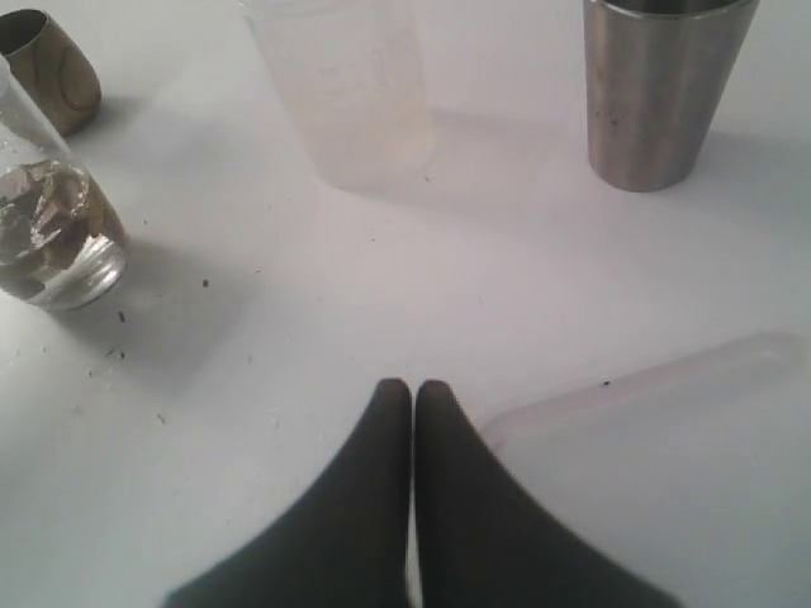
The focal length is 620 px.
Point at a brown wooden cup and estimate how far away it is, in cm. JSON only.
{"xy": [48, 63], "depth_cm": 47.6}
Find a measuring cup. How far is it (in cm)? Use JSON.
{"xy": [342, 57], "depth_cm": 33.2}
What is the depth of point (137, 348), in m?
0.37
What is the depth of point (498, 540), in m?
0.07
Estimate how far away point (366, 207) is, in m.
0.41
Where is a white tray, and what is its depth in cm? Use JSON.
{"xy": [674, 465], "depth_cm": 27.3}
